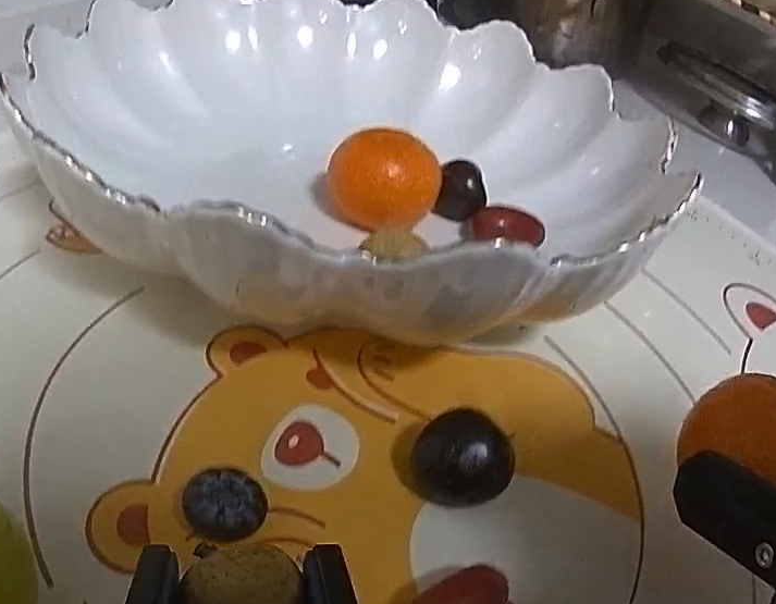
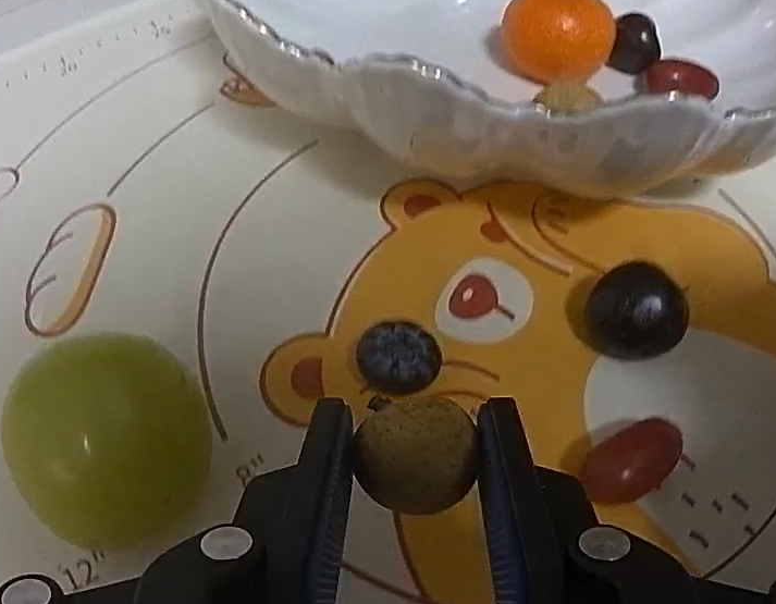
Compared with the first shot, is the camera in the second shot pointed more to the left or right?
left
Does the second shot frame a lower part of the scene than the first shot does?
yes
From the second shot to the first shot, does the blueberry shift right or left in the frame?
left
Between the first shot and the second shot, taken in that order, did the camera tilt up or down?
down
